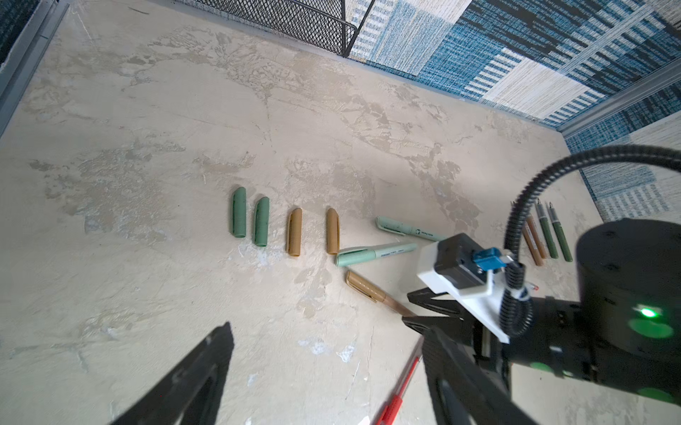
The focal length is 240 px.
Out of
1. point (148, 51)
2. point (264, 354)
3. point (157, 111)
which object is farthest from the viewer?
point (148, 51)

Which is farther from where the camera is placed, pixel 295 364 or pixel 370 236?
pixel 370 236

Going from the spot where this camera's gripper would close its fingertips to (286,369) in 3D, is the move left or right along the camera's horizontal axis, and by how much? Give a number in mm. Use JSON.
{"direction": "left", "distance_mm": 42}

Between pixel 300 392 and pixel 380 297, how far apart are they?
0.437 ft

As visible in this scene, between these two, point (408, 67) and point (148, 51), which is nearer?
point (148, 51)

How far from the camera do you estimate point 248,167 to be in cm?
31.7

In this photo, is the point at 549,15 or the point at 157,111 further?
the point at 549,15

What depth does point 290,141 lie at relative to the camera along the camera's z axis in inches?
13.94

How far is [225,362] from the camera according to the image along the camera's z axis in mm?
91

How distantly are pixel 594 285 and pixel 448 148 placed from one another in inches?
14.75

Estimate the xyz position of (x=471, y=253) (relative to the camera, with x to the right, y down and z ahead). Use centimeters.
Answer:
(11.8, 3.6, 19.3)

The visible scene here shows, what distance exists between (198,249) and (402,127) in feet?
1.28

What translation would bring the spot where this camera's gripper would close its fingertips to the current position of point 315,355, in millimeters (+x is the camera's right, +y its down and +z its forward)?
(-12, 107, 173)

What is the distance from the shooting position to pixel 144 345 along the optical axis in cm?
22.0

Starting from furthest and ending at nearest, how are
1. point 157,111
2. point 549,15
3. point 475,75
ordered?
point 475,75 > point 549,15 > point 157,111

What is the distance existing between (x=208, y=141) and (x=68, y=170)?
0.452 feet

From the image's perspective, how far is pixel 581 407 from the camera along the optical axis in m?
0.37

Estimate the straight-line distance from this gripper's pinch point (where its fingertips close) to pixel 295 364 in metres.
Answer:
0.20

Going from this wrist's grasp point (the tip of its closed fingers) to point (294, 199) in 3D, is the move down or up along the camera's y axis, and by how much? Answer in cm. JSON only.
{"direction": "up", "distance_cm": 5.9}

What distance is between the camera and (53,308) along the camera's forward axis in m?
0.21

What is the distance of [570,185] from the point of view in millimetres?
616

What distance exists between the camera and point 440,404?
0.267 feet

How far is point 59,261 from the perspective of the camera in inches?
8.64

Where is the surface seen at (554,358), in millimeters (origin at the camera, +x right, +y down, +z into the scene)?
(185, 117, 194)

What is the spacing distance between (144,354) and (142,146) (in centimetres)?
20.8

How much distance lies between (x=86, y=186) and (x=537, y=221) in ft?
2.46

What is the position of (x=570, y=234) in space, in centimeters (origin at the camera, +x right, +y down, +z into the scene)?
(54.9, 6.1, 53.5)
